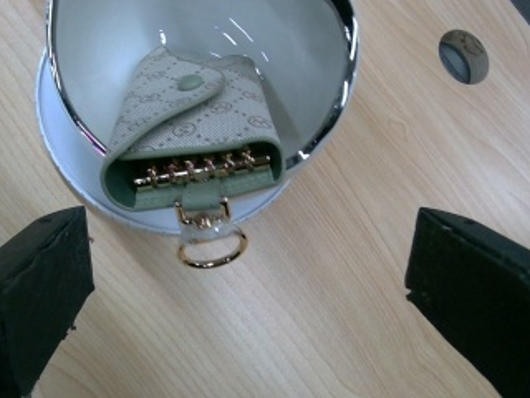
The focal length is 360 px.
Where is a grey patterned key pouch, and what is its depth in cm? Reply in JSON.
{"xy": [196, 153], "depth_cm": 12.1}
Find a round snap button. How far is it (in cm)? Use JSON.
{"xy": [191, 82], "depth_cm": 14.3}
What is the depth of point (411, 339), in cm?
23.8
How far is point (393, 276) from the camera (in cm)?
24.4
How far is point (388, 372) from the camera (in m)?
0.231
